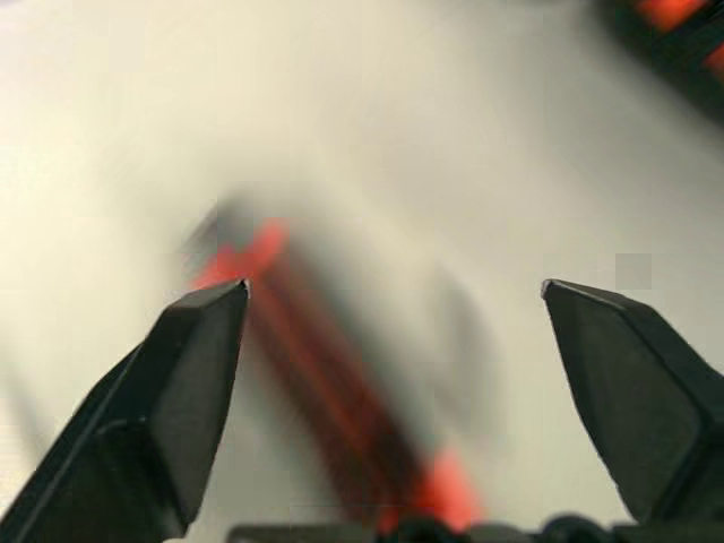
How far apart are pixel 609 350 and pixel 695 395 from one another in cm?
1.8

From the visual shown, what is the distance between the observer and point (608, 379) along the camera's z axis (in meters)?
0.079

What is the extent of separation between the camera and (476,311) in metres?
0.147

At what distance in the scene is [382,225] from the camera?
157 mm

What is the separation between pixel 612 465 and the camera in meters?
0.080

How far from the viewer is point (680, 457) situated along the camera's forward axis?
0.205ft

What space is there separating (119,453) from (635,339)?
0.079 m

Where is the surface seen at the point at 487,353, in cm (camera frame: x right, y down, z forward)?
(4.0, 2.6, 14.2)

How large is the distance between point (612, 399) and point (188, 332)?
7.3 centimetres

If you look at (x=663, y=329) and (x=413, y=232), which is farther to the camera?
(x=413, y=232)

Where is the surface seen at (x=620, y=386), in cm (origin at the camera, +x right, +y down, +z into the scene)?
(4.4, 1.9, 7.5)

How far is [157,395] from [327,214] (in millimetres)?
104

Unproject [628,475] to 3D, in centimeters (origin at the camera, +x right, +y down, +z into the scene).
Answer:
(4.6, 3.5, 7.5)

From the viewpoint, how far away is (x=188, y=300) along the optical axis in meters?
0.087

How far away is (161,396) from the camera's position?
0.203ft

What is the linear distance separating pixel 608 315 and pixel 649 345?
11 millimetres

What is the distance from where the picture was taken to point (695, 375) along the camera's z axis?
64 millimetres

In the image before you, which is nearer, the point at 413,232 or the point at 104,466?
the point at 104,466

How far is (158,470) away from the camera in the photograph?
6.3 centimetres

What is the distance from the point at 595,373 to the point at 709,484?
0.083 feet
